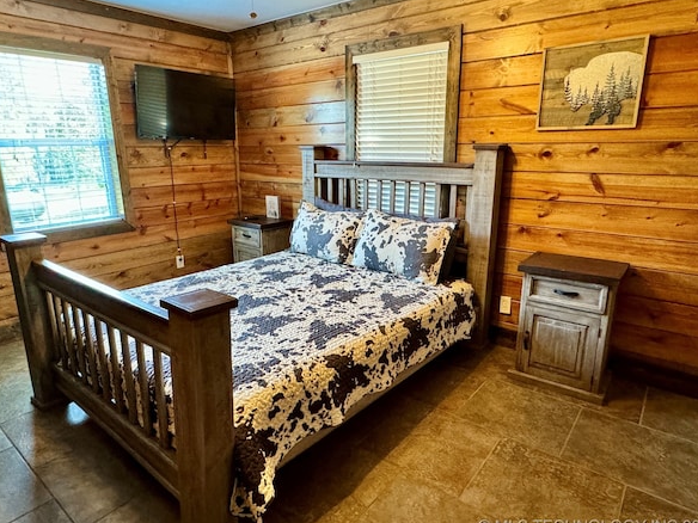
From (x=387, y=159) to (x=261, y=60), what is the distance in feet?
5.38

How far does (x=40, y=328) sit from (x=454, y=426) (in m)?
2.13

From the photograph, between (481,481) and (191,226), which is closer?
(481,481)

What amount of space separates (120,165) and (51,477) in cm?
245

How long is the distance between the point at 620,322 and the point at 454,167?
53.3 inches

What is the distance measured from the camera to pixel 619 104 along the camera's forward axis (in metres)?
2.33

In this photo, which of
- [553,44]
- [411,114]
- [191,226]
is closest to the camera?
[553,44]

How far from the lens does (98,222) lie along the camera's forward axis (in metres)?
3.42

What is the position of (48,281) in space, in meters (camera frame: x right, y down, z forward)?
(-1.40, 0.09, 1.98)

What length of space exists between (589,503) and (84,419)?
2.30 meters

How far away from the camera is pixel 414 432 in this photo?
2.10 metres

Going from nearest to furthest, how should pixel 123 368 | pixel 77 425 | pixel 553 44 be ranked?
pixel 123 368 < pixel 77 425 < pixel 553 44

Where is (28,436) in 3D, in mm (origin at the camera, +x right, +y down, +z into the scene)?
(-1510, 823, 2011)

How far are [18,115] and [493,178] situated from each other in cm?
321

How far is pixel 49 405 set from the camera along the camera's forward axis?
2221 millimetres

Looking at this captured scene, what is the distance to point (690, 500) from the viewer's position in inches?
67.3

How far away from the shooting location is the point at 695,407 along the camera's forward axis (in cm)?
231

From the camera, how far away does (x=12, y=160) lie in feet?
9.60

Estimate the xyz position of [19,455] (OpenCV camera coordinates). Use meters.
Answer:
(-1.46, 0.86, 1.89)

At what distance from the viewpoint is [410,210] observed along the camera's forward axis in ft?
10.4

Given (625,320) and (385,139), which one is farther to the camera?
(385,139)

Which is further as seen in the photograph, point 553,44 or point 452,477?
point 553,44

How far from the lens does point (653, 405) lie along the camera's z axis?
233cm
